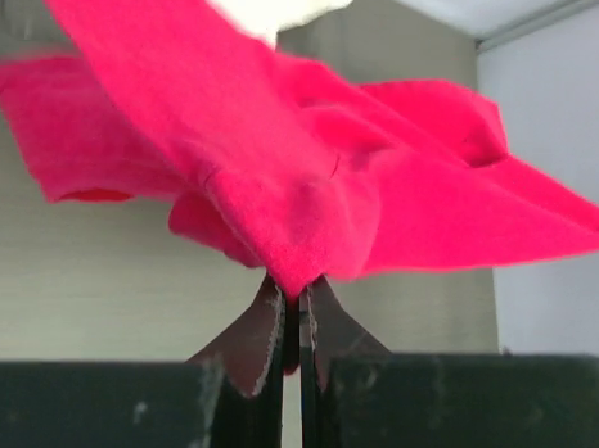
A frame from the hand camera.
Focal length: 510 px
(1) What is the depth value of the point at x=503, y=112? Round it.
Solution: 96 cm
(2) Let me know the depth of the point at x=563, y=331. Round it.
Solution: 86 cm
(3) distance from camera to the point at x=561, y=87? Round it.
Solution: 88 cm
(4) Please estimate how far the point at x=563, y=331 lies from the point at x=14, y=267. Round it.
Solution: 83 cm
